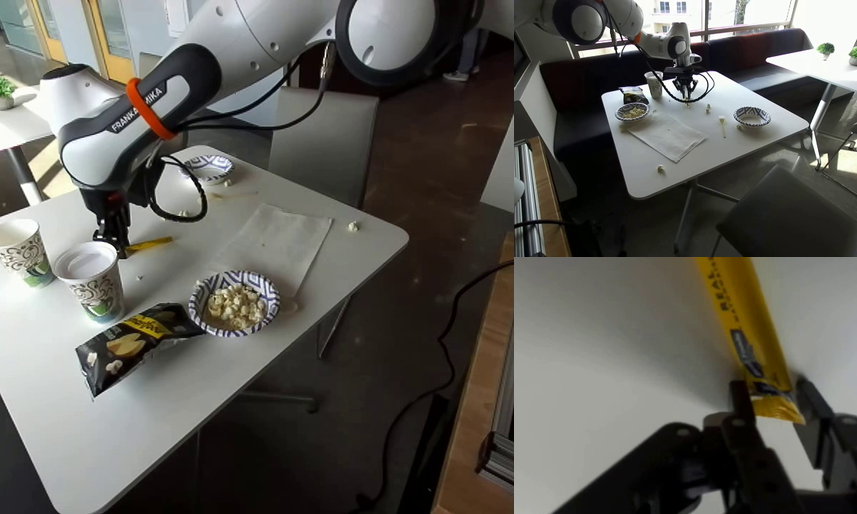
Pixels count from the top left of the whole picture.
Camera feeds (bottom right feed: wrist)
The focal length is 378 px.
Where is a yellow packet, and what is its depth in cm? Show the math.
Location: (736, 293)
Opposite edges: (715, 308), (762, 292)
Size in the image = sqrt((762 - 715)^2 + (308 - 292)^2) = 50 px
True size: about 1.9 cm
Distance from the camera = focal length * true size / size in the image = 378 * 1.9 / 50 = 14.4 cm
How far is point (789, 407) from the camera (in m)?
0.16
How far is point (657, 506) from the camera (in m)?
0.11
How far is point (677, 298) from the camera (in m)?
0.16
